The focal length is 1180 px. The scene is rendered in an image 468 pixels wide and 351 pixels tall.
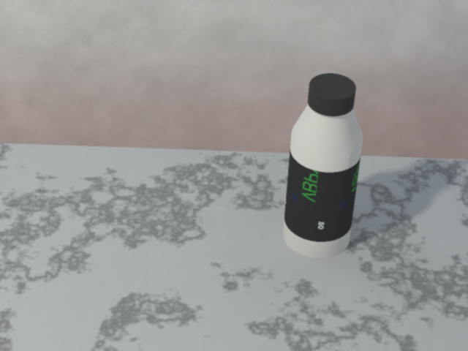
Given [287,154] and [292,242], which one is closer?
[292,242]

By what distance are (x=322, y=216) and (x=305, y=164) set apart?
0.139 feet

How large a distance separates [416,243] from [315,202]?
0.303 feet

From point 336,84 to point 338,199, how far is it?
0.080m

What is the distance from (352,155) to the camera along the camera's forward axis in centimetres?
76.4

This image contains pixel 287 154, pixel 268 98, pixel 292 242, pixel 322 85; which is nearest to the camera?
pixel 322 85

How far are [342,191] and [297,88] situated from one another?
201 mm

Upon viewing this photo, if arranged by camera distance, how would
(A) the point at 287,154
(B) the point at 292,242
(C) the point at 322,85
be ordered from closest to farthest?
(C) the point at 322,85
(B) the point at 292,242
(A) the point at 287,154

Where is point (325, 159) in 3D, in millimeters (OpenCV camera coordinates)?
(59, -11, 758)

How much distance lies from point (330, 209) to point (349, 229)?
0.111 ft

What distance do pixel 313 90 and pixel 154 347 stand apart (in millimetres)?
191

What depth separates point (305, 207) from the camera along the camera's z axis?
78.8cm

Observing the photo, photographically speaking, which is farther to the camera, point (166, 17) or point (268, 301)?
point (166, 17)

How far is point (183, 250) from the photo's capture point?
0.813 meters

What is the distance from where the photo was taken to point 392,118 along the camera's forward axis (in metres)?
0.980

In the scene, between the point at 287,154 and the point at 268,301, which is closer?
the point at 268,301

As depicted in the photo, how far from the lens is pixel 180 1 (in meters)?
0.912

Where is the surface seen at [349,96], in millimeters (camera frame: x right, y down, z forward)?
(73, -50, 743)

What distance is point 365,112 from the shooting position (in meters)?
0.976

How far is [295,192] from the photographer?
78.8 cm

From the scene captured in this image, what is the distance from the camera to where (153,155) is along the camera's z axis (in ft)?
2.938

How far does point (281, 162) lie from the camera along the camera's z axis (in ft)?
2.935

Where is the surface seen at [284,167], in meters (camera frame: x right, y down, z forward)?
(0.038, -0.006, 0.890)
